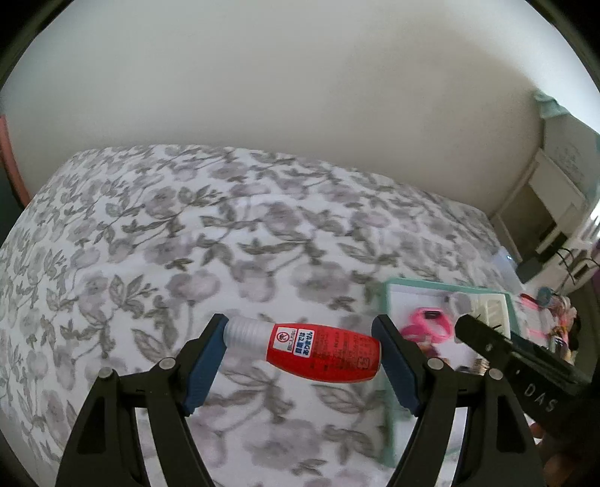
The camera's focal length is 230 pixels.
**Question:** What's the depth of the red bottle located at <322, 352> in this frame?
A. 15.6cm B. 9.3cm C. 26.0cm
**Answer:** B. 9.3cm

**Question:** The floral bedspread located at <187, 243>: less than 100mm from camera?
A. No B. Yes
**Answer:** A. No

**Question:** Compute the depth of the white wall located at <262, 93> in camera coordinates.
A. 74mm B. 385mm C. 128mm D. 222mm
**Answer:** B. 385mm

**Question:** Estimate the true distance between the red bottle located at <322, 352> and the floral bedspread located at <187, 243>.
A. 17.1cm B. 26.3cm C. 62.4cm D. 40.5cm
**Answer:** B. 26.3cm

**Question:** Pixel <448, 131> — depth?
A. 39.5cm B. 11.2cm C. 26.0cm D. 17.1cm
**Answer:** A. 39.5cm

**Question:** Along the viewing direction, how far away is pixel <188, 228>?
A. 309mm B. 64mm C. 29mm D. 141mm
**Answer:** A. 309mm

